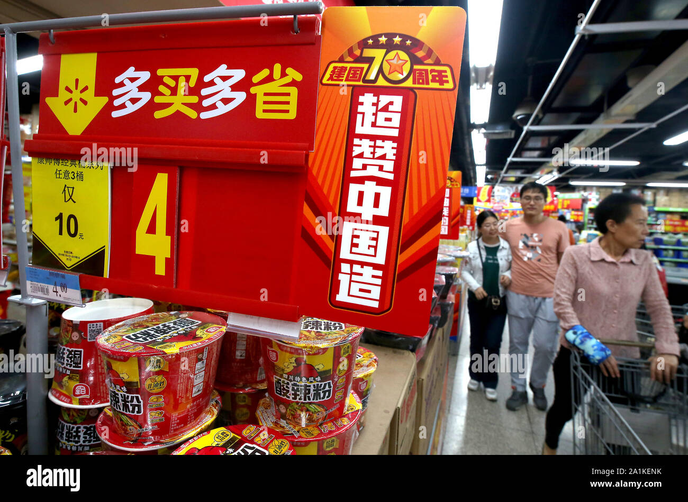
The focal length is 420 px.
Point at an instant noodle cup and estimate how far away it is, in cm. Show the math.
Position in the image: (160, 372)
Edge pixels: (128, 439), (189, 311)
Apparent size = √((189 - 128)² + (439 - 311)²) = 142 px
Actual size ≈ 14.3 cm
Depth = focal length · actual size / apparent size = 420 · 14.3 / 142 = 42.3 cm
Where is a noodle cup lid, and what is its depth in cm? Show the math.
Position in the image: (160, 334)
Edge pixels: (97, 343), (224, 326)
Apparent size = √((224 - 97)² + (343 - 326)²) = 128 px
Actual size ≈ 13.8 cm
Depth = focal length · actual size / apparent size = 420 · 13.8 / 128 = 45.3 cm
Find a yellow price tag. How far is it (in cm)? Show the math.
Position in the image: (71, 215)
Edge pixels: (64, 160), (78, 271)
Apparent size = √((78 - 64)² + (271 - 160)²) = 112 px
Actual size ≈ 11.6 cm
Depth = focal length · actual size / apparent size = 420 · 11.6 / 112 = 43.5 cm
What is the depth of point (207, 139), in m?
0.40
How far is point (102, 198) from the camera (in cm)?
42.6
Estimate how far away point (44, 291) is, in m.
0.45
